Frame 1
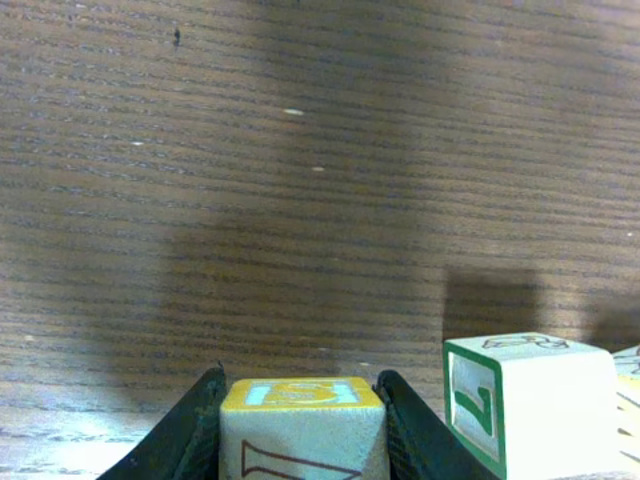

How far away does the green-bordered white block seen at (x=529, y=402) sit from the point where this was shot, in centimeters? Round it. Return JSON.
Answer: {"value_cm": 10}
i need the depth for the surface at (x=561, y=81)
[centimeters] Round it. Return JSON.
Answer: {"value_cm": 14}
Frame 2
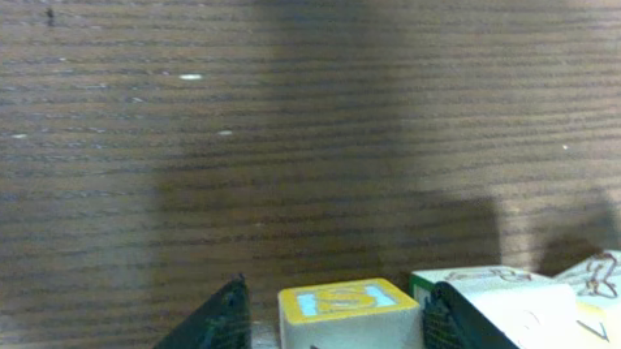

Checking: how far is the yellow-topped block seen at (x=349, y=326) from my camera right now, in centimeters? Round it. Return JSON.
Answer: {"value_cm": 8}
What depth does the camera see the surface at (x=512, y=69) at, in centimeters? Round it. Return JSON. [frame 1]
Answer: {"value_cm": 14}
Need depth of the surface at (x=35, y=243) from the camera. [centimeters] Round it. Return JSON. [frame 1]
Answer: {"value_cm": 11}
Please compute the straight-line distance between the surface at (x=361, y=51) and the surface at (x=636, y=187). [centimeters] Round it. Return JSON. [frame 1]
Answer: {"value_cm": 10}
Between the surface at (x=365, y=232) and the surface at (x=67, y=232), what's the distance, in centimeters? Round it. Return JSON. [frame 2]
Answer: {"value_cm": 8}
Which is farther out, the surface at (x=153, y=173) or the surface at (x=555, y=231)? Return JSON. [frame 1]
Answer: {"value": "surface at (x=555, y=231)"}
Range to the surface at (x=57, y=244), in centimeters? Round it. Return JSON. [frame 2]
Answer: {"value_cm": 11}
